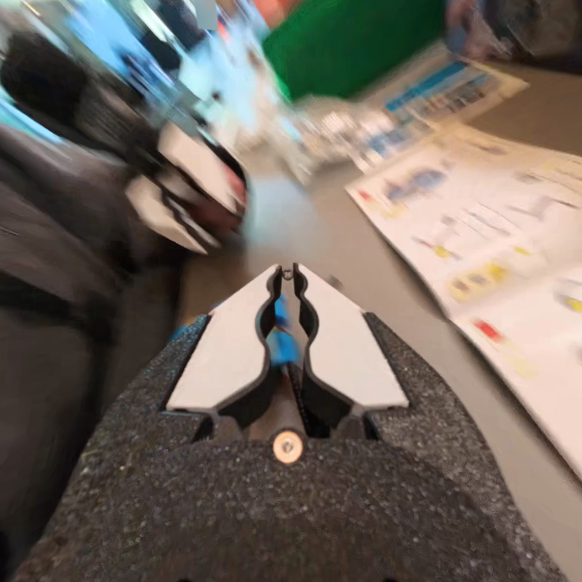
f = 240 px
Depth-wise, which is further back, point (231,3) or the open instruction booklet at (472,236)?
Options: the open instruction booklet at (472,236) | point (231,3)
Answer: point (231,3)
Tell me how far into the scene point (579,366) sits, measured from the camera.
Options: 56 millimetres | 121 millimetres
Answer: 121 millimetres
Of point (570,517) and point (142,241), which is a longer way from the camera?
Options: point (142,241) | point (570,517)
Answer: point (142,241)
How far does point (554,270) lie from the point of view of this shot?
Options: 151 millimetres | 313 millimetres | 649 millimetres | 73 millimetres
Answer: 151 millimetres
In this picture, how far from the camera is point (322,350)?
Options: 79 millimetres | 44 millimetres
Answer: 79 millimetres
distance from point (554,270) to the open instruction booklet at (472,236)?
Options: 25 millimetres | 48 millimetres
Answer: 48 millimetres
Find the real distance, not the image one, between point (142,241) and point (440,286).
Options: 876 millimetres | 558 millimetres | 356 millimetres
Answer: 356 millimetres
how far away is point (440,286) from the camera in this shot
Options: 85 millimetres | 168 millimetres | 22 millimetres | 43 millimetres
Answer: 168 millimetres
